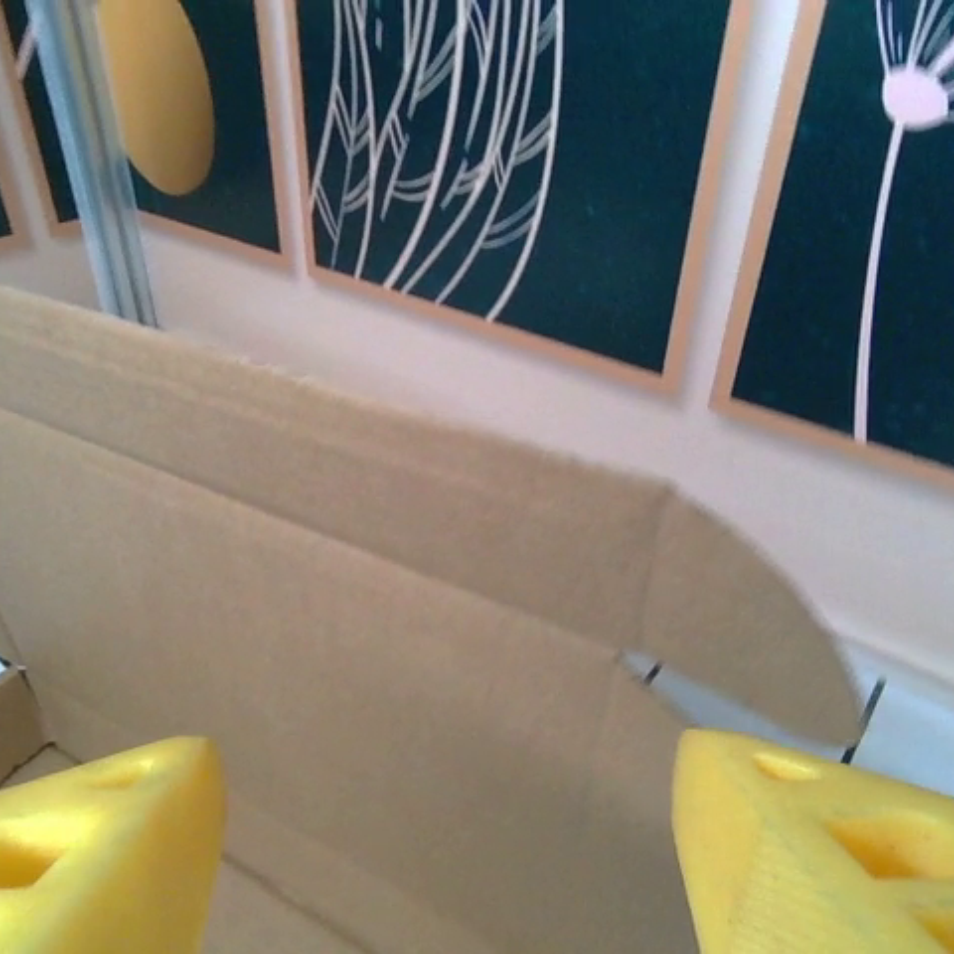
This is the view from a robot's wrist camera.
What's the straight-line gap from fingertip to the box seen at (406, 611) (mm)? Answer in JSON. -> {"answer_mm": 95}
